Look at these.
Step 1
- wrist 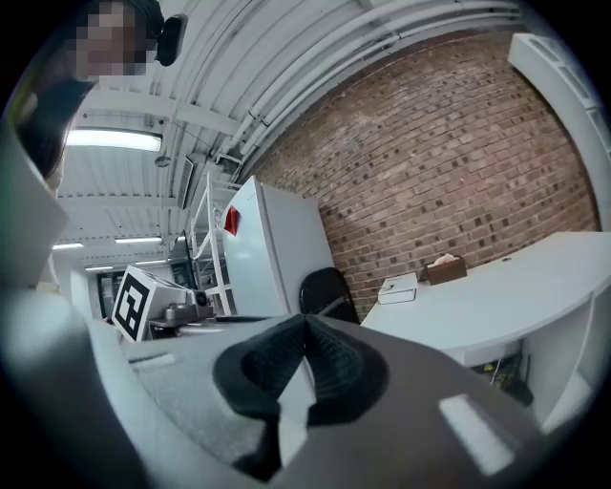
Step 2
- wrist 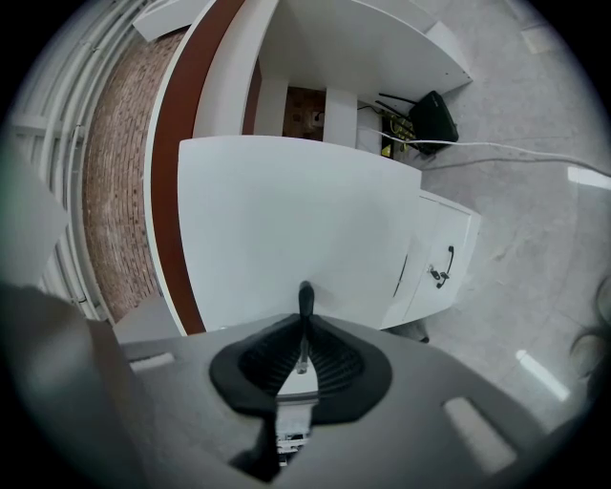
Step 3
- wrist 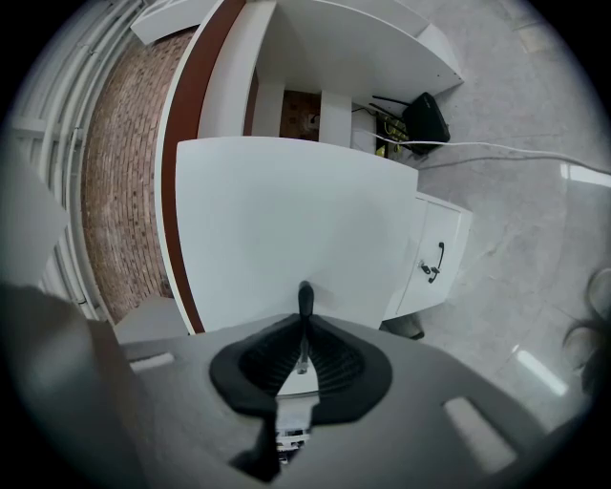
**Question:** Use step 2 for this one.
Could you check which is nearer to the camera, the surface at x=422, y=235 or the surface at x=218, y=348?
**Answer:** the surface at x=218, y=348

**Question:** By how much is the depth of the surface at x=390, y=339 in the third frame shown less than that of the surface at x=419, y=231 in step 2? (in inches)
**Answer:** 6.8 in

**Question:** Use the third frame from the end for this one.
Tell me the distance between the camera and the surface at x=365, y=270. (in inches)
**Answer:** approximately 38.2 in

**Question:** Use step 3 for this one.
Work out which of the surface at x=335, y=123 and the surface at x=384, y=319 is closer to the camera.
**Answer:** the surface at x=384, y=319

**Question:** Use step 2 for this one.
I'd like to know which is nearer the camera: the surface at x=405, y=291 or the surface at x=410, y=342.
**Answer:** the surface at x=410, y=342

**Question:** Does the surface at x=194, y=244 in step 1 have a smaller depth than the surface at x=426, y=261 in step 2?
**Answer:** no

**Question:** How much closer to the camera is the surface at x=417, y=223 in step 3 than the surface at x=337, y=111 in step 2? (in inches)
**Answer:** 9.5 in

